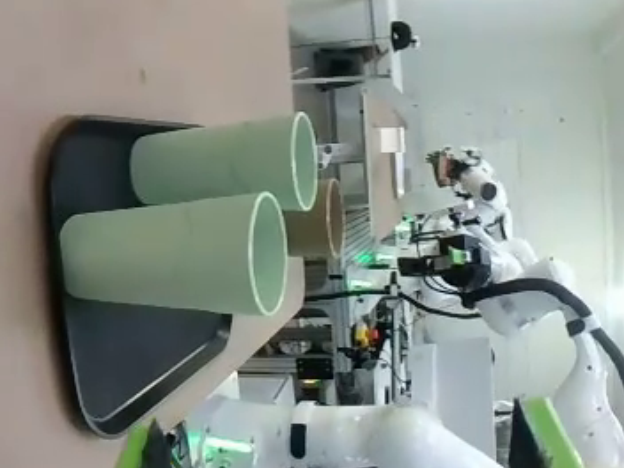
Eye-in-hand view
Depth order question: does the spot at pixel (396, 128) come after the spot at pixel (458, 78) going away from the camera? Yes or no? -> no
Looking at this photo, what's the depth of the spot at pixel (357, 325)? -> The depth is 253.1 cm.
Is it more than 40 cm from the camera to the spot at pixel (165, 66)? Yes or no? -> yes
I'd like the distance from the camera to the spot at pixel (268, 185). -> About 52.9 cm from the camera.
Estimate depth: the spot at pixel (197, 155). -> Approximately 54.3 cm.
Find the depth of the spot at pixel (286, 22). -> Approximately 111.9 cm.
